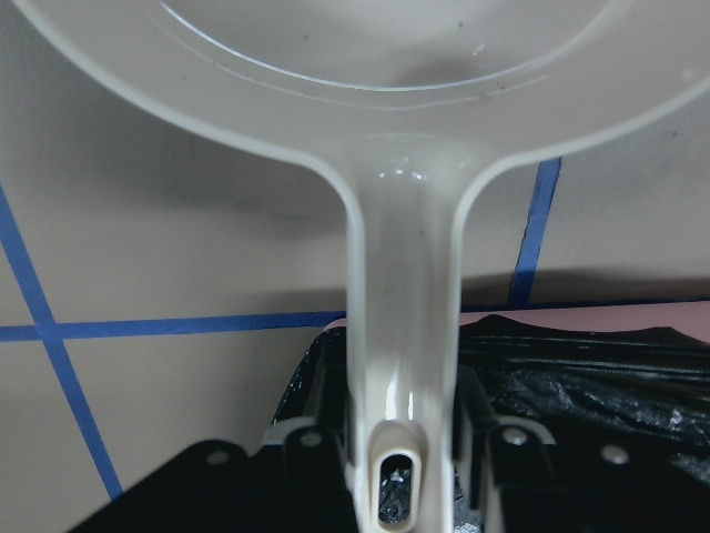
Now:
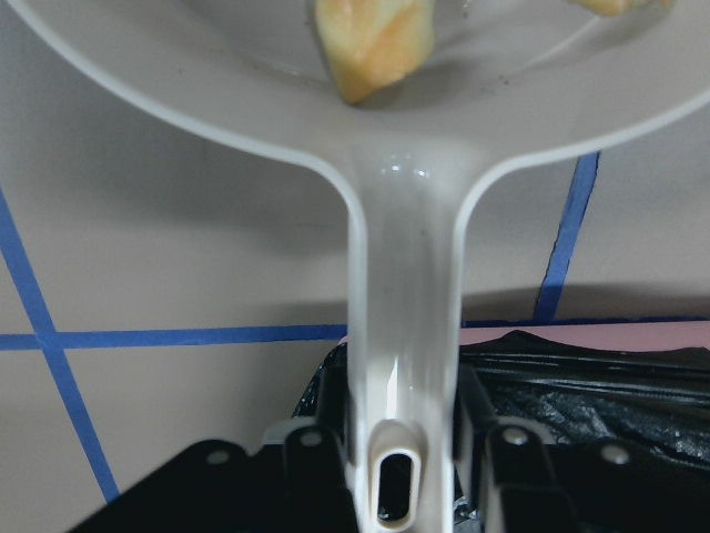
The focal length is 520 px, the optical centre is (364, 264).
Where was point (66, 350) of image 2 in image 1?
[65, 340]
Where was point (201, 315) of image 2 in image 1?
[192, 305]
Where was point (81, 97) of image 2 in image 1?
[75, 99]
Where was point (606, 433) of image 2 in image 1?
[571, 406]
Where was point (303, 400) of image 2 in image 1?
[291, 385]
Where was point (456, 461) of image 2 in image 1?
moved
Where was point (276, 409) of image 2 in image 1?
[267, 396]
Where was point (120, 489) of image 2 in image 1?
[120, 479]
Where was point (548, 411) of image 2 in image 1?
[517, 386]
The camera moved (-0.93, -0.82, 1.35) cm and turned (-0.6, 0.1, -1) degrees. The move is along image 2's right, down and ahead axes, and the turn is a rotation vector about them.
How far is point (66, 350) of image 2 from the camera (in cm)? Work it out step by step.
Same point in image 1: (65, 340)
Lens distortion: small
Without the rotation = (65, 340) rotated by (0.6, -0.1, 1) degrees = (63, 329)
Parallax in y = 329 − 350 = -21 px
Pixels from centre = 329 − 264 = 65 px
Depth = (focal length × move down − pixels from centre × move ahead) / parallax = (520 × (-0.82) − 65 × 1.35) / (-21) = (-426.4 − 87.75) / (-21) = -514.15 / (-21) = 24.5 cm
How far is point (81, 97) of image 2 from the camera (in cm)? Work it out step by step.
Same point in image 1: (75, 99)
Lens distortion: small
Without the rotation = (75, 99) rotated by (0.6, -0.1, 1) degrees = (76, 88)
Parallax in y = 88 − 97 = -9 px, too small to triangulate
Estimated depth ≈ 18.6 cm
